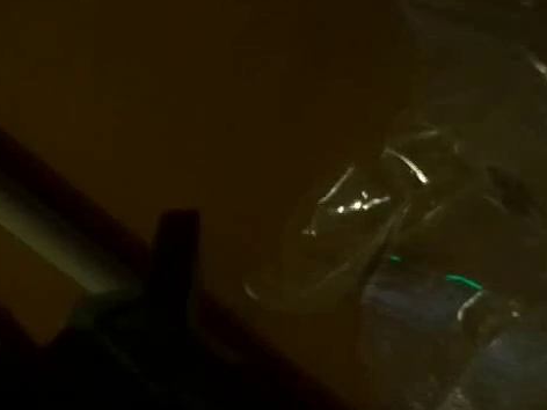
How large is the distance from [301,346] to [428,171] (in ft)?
0.23

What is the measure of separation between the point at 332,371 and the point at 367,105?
0.293 ft

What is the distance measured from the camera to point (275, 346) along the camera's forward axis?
270 millimetres

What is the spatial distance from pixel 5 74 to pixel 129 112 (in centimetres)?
3.6

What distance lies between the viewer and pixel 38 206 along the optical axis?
24.6 cm

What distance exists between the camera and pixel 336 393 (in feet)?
0.91

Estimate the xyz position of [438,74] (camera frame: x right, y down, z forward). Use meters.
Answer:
(0.044, -0.035, 0.227)

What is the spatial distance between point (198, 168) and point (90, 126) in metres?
0.03

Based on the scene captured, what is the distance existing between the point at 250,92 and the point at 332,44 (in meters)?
0.03

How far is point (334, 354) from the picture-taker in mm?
271

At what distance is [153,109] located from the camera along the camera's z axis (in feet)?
0.78

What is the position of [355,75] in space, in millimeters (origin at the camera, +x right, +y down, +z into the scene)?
(22, -35, 231)

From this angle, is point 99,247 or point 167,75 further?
point 99,247

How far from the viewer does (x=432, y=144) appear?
23.4cm

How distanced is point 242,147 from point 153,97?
2.9cm

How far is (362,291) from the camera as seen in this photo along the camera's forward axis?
26.0 centimetres

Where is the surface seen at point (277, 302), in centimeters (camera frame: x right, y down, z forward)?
(0.1, 3.0, 26.3)

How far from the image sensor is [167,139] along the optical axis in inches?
9.45

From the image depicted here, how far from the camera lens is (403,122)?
23.5 cm
